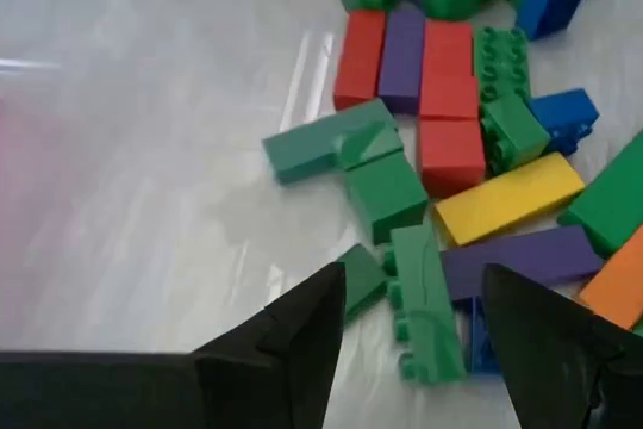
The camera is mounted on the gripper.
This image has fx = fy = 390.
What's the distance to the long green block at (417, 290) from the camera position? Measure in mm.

Roughly 164 mm from the viewpoint.

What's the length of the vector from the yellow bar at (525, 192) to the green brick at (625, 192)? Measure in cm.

It's about 5.2 cm.

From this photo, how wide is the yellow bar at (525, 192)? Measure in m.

I'd estimate 0.024 m.

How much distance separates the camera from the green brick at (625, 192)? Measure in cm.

Roughly 19.4 cm from the viewpoint.

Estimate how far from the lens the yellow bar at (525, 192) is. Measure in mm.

I'd say 192 mm.

